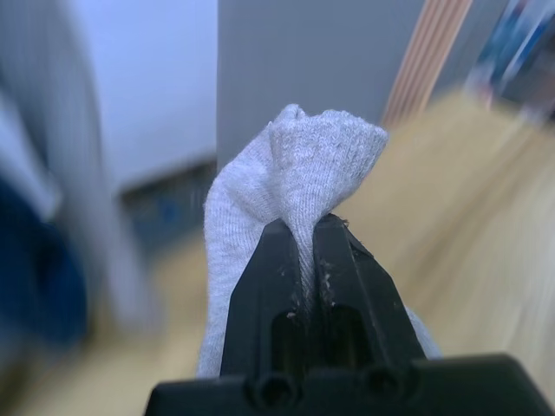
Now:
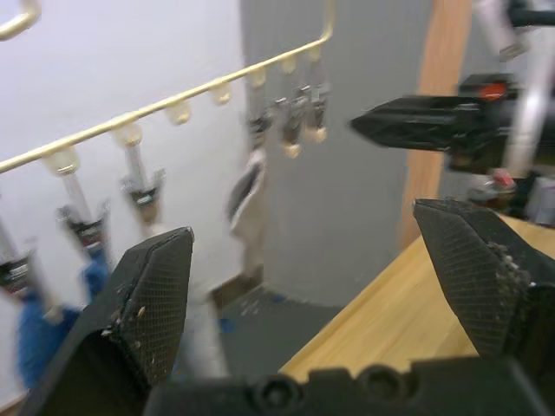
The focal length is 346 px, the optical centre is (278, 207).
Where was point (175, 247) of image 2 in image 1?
on the gripper
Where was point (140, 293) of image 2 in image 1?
on the gripper
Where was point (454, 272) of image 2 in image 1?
on the gripper
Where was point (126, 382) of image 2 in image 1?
on the gripper
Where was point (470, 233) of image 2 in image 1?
on the gripper
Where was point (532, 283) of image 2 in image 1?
on the gripper
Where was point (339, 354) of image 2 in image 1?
hidden
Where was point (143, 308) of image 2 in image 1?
on the gripper
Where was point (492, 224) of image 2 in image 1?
on the gripper
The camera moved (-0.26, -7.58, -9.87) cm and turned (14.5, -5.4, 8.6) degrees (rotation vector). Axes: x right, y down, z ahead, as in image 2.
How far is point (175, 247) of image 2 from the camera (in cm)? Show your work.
Match in image 1: it moves with the camera, so can't triangulate
Estimated depth: about 9.4 cm
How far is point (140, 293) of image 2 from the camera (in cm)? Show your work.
Match in image 1: it moves with the camera, so can't triangulate
Estimated depth: about 6.9 cm
